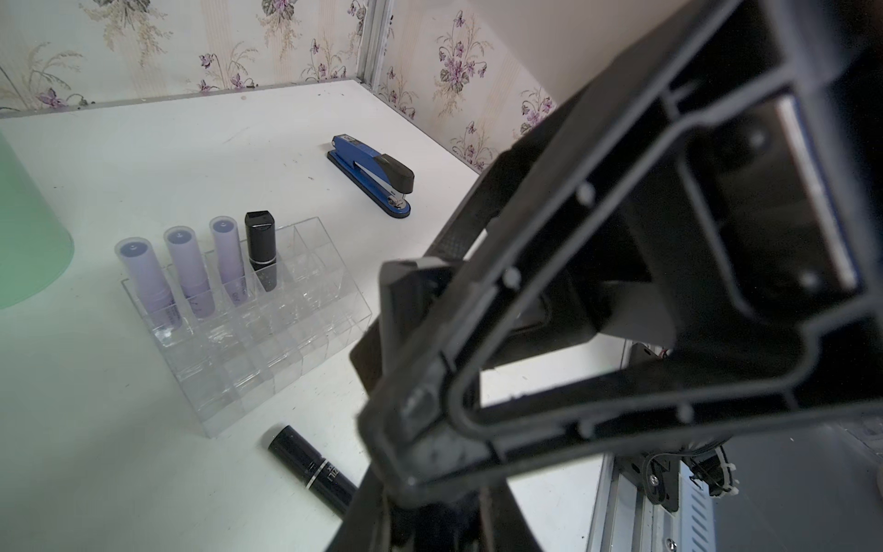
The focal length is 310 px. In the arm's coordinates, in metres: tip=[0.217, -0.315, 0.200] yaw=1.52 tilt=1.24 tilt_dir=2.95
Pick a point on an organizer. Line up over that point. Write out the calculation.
Organizer: pixel (243, 357)
Spot straight below the gripper: (338, 522)
Offset right in the picture ≈ -0.102 m
Offset up in the picture ≈ 0.102 m
Picture right, in the arm's axes = (cos(yaw), sin(yaw)) = (cos(1.52), sin(1.52)) = (0.051, 0.999)
Picture up, in the arm's axes = (-sin(yaw), cos(yaw)) = (-0.999, 0.051)
Move = offset right * picture right + offset up * picture up = -0.102 * (0.051, 0.999) + 0.102 * (-0.999, 0.051) = (-0.107, -0.097) m
Target = tip + move = (0.217, -0.315) + (-0.107, -0.097) = (0.110, -0.412) m
Distance to move = sqrt((-0.107)^2 + (-0.097)^2) = 0.144 m
Lined up before the move (within 0.02 m)? 0.144 >= 0.02, so no
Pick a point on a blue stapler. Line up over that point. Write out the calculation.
Blue stapler: pixel (384, 179)
Spot straight below the gripper: (338, 522)
Offset right in the picture ≈ -0.018 m (measured parallel to the ground, though from here the point appears right of the landing spot)
Offset up in the picture ≈ 0.359 m
Picture right, in the arm's axes = (cos(yaw), sin(yaw)) = (cos(1.52), sin(1.52)) = (0.051, 0.999)
Picture up, in the arm's axes = (-sin(yaw), cos(yaw)) = (-0.999, 0.051)
Move = offset right * picture right + offset up * picture up = -0.018 * (0.051, 0.999) + 0.359 * (-0.999, 0.051) = (-0.360, 0.000) m
Target = tip + move = (0.217, -0.315) + (-0.360, 0.000) = (-0.143, -0.315) m
Distance to move = sqrt((-0.360)^2 + 0.000^2) = 0.360 m
Lined up before the move (within 0.02 m)? 0.360 >= 0.02, so no
